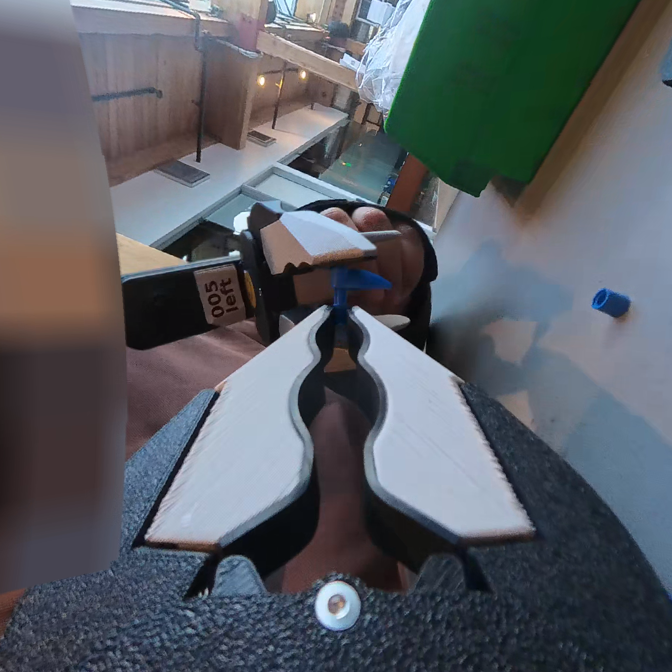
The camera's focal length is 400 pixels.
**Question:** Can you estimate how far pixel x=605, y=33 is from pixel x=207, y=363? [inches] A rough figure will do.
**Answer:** around 13 inches

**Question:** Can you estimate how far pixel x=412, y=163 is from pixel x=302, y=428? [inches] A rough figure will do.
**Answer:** around 20 inches

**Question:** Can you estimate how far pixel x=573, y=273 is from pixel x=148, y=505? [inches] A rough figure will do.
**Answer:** around 7 inches

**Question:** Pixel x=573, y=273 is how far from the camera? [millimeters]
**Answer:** around 167 millimeters

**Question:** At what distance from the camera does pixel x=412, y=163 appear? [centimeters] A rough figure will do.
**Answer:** around 52 centimeters

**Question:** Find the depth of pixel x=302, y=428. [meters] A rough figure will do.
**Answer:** around 0.08 meters

